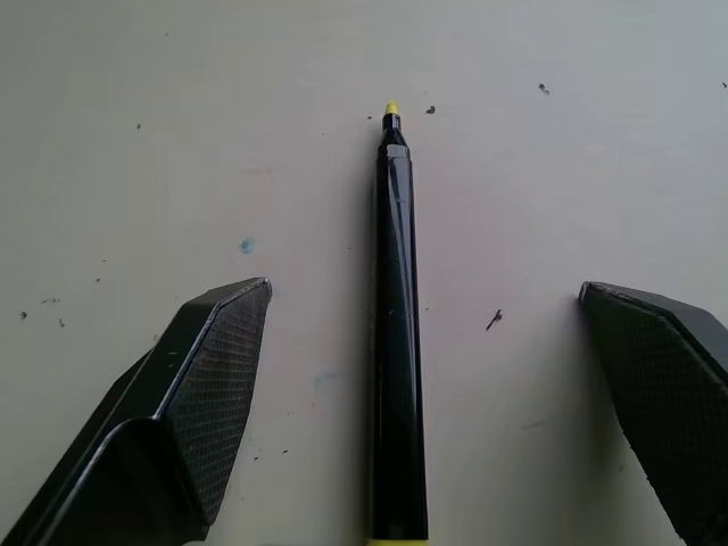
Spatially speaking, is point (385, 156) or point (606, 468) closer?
point (606, 468)

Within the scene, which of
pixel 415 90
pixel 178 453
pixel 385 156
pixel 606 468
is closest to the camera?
pixel 178 453

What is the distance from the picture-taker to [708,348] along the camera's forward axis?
0.211ft

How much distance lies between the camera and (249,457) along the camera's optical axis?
0.091m

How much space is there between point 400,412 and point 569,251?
6.1 cm

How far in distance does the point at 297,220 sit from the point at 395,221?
1.10 inches

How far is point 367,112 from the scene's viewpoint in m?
0.129

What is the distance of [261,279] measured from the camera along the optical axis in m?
0.101

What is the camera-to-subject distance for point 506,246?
0.361ft

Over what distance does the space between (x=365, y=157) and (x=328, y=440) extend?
7.3 centimetres

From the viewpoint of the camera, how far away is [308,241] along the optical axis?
0.113 metres

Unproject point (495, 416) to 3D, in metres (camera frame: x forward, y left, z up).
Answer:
(0.094, -0.029, -0.030)

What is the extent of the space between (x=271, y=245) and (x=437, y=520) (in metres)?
0.071

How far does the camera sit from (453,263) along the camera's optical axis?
108 mm

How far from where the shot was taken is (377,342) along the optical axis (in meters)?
0.086

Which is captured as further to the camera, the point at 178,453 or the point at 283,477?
the point at 283,477

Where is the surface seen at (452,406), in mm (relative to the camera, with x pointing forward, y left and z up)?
(95, -20, -28)

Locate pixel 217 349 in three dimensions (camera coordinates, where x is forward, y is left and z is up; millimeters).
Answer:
(74, 23, -13)

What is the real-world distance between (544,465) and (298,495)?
4.9cm

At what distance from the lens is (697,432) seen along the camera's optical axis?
6.4 cm

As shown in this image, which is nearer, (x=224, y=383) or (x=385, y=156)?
(x=224, y=383)

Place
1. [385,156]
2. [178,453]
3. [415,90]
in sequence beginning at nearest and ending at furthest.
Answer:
[178,453]
[385,156]
[415,90]
